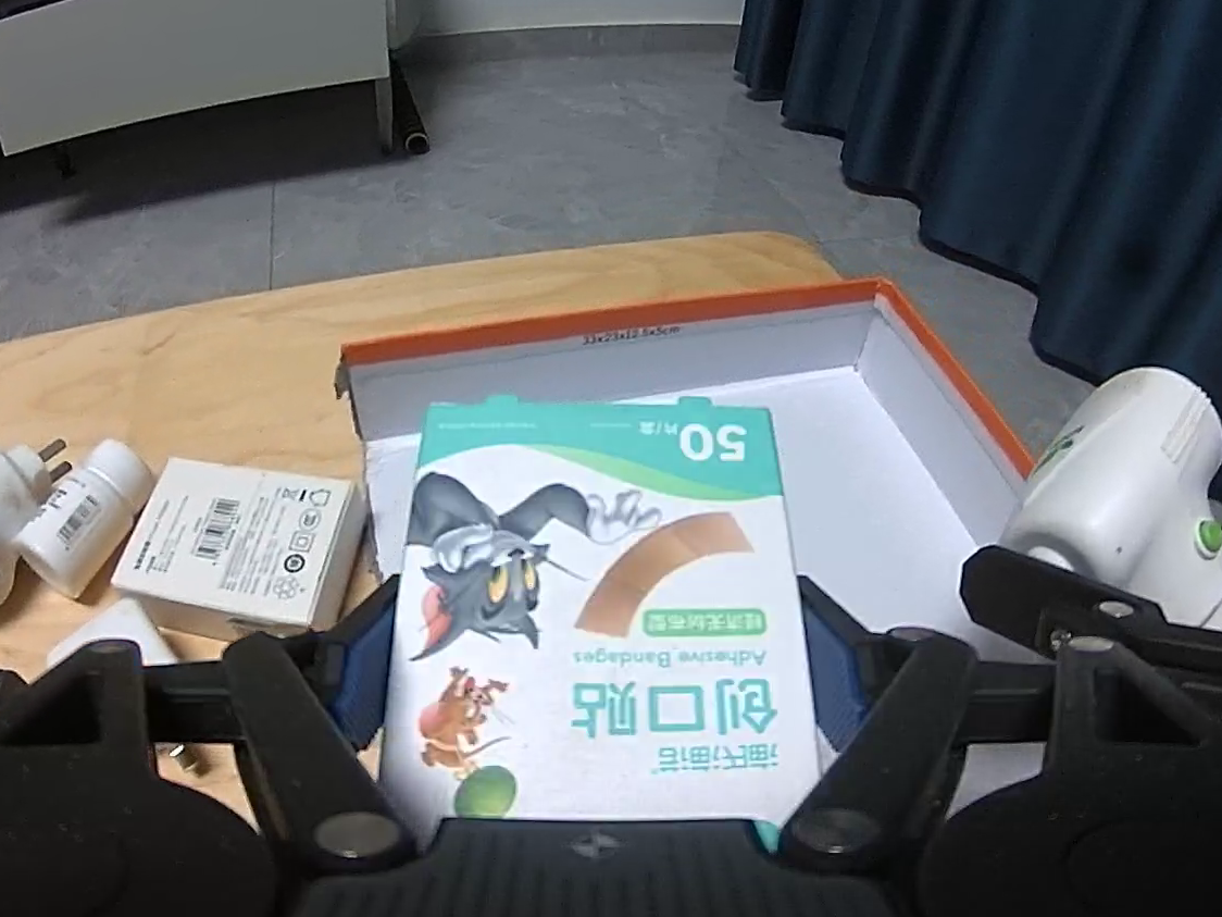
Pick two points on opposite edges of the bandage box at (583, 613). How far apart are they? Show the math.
Real size: about 6.0 cm
Edge pixels: (395, 620), (799, 607)
Apparent size = sqrt((799 - 395)^2 + (620 - 607)^2) = 404 px
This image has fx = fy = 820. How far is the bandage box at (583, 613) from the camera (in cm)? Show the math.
Depth = focal length * real size / apparent size = 820 * 6.0 / 404 = 12.2 cm
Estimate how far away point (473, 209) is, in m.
1.146
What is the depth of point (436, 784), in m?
0.099
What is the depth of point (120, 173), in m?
1.175
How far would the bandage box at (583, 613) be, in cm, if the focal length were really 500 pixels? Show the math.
Depth = focal length * real size / apparent size = 500 * 6.0 / 404 = 7.4 cm
